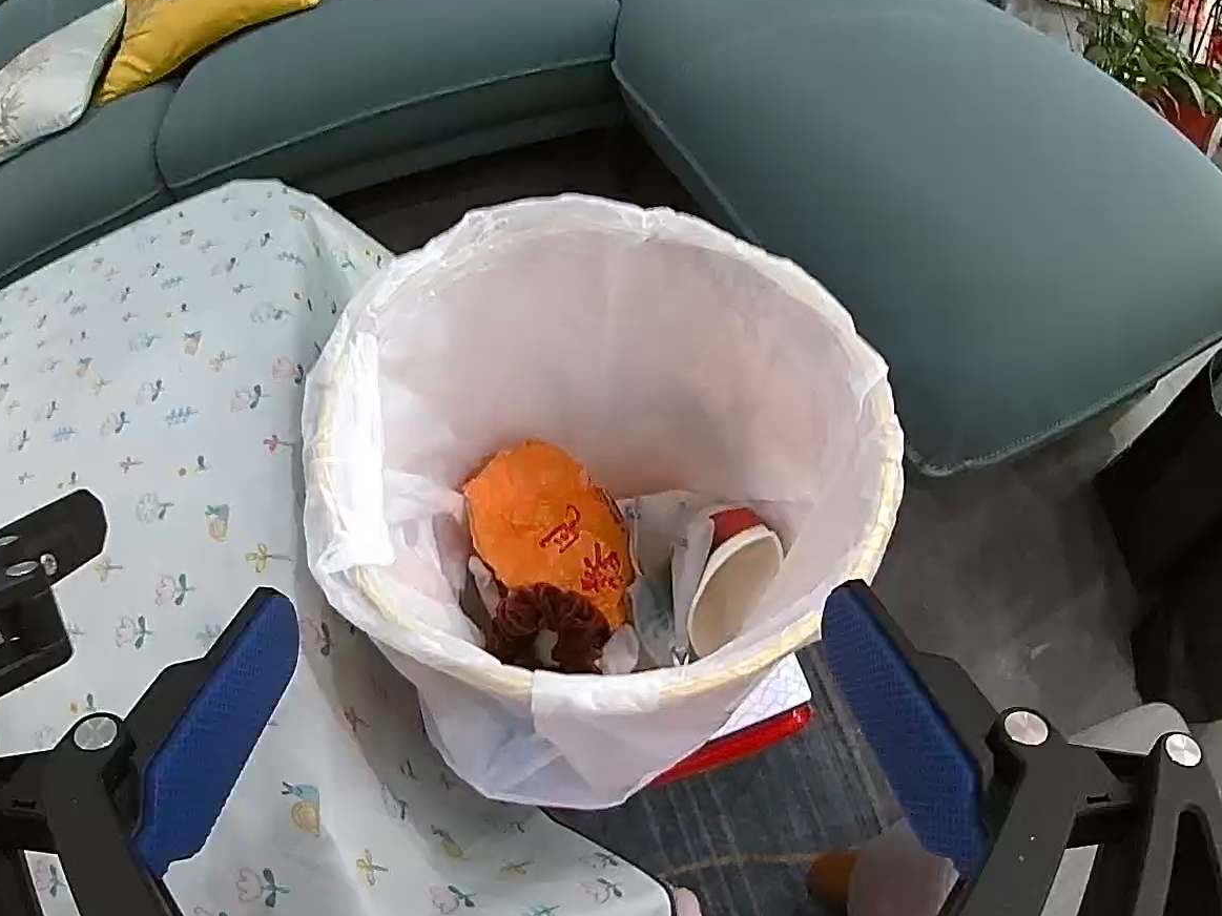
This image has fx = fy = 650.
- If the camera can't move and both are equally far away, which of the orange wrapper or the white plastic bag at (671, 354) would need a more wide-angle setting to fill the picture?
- the white plastic bag
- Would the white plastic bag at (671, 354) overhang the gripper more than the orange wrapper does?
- yes
